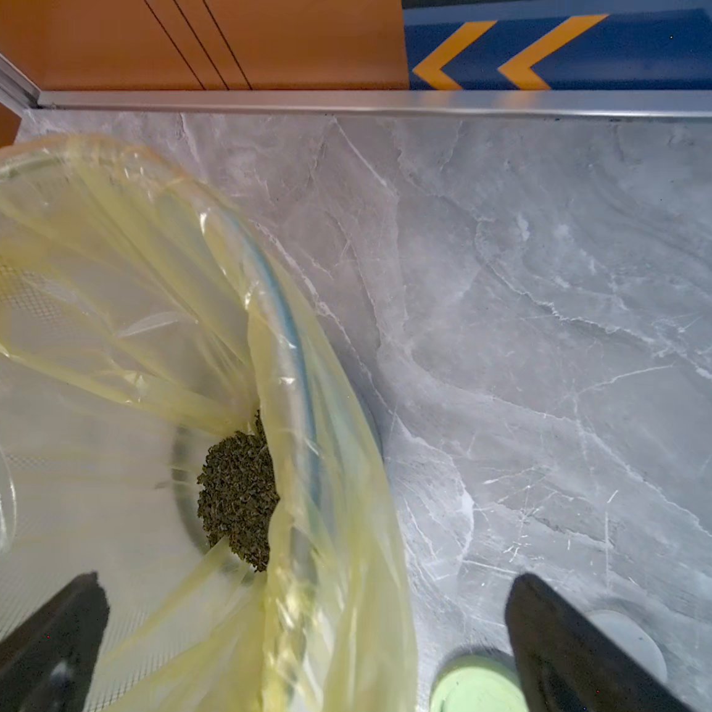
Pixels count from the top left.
Query: Do I correct left or right to get aligned with the pale green lid?
Result: right
Query: How far should I advance the hand so its fingertips are level with the pale green lid?
Result: ~4.6 inches
